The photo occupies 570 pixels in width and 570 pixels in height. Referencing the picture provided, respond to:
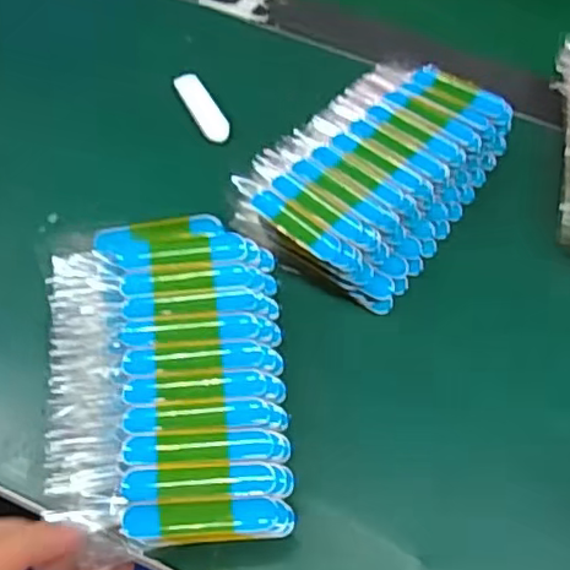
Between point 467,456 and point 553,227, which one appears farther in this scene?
point 553,227

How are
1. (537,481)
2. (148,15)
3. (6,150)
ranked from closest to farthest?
1. (537,481)
2. (6,150)
3. (148,15)

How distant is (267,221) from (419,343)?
103 mm

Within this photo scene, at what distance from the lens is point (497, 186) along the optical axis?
1.398ft

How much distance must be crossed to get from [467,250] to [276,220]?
0.360 ft

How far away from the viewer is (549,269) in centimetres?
38.9

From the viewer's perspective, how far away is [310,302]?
37.6cm

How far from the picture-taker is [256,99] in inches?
18.86

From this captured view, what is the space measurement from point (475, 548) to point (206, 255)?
195 millimetres

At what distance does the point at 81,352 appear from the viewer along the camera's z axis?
1.121 ft

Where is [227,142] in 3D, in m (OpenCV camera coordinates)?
(-0.033, -0.084, 0.460)

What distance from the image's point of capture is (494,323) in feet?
1.218

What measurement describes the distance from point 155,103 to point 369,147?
0.485 ft

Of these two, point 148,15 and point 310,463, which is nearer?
point 310,463

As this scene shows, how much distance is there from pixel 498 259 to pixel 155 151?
218 mm

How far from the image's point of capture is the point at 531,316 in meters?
0.373

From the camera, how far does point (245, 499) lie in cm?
28.6

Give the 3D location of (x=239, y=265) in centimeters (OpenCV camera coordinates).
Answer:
(-2.2, -0.8, 36.5)

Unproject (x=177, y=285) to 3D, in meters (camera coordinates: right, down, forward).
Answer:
(-0.052, 0.002, 0.357)

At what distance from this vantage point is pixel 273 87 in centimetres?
48.5

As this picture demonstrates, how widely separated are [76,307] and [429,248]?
0.620 ft

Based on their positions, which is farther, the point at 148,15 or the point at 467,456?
the point at 148,15

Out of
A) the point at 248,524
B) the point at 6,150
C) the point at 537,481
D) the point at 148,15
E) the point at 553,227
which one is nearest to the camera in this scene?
the point at 248,524
